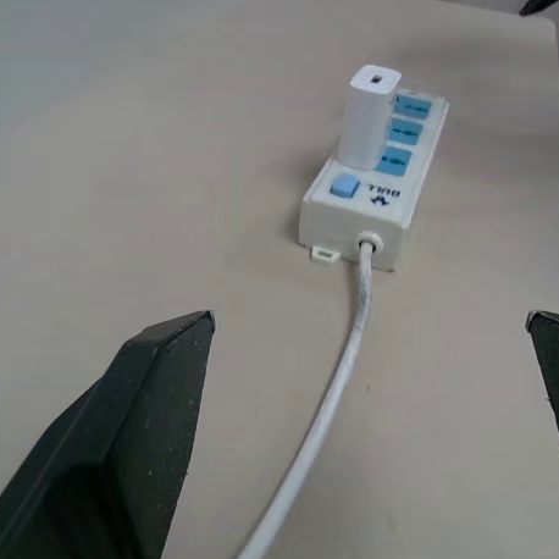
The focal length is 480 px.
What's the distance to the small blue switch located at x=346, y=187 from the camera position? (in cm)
about 24.1 cm

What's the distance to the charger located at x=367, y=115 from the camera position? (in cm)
about 23.8 cm

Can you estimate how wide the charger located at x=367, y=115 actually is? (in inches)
about 0.9 in

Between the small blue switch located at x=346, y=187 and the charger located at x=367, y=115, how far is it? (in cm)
about 3.7 cm

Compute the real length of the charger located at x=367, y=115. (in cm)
about 5.3 cm

